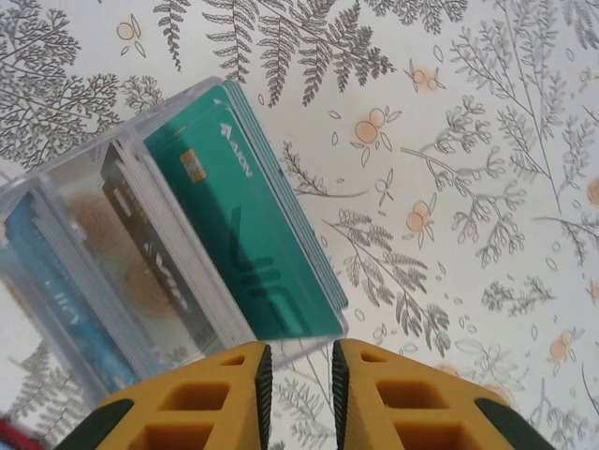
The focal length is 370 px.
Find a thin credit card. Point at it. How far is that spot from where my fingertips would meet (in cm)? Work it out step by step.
Where the fingertips would meet: pixel (302, 358), depth ≈ 9.4 cm
Thin credit card: pixel (231, 208), depth ≈ 12.8 cm
Forward = object depth − fingertip depth = 12.8 − 9.4 = 3.4 cm
Right of the fingertips ≈ -2.5 cm
Down from the fingertips ≈ -4.0 cm
Straight-line distance = √(forward² + right² + down²) = √(3.4² + (-2.5)² + (-4.0)²) = 5.8 cm
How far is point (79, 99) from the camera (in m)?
0.17
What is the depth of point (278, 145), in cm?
18.9
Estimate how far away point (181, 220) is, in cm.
11.7
